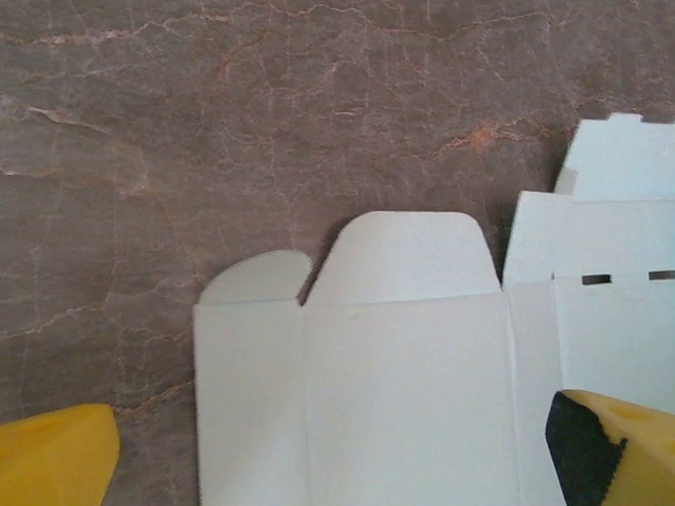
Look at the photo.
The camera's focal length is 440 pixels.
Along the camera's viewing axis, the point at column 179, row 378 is 152mm out.
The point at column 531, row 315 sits 213mm from the camera.
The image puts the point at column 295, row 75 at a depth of 176mm.
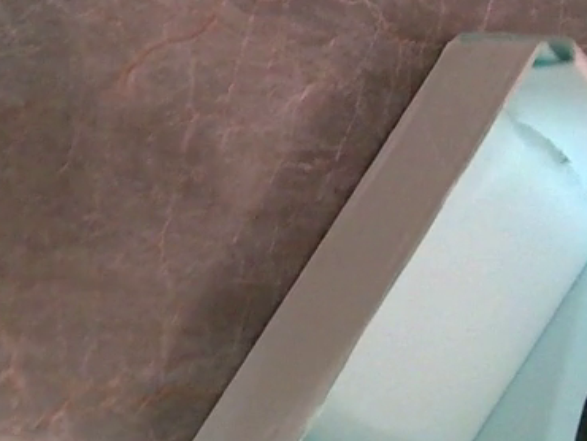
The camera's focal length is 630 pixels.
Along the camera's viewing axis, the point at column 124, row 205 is 152mm out.
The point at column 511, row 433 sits 219mm from the camera.
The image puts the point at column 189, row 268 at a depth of 164mm.
